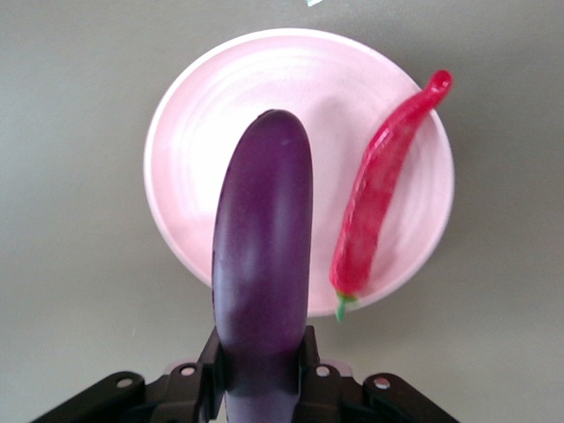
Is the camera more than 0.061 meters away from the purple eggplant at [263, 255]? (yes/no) Yes
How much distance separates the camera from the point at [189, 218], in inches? Looks like 9.6 inches.
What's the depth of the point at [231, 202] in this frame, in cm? 11.9 centimeters from the camera.
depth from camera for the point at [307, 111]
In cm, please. About 21.5 centimeters from the camera.
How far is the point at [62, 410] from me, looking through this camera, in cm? Around 9.6 centimeters.
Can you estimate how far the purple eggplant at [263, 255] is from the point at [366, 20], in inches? Straight line: 6.2 inches.
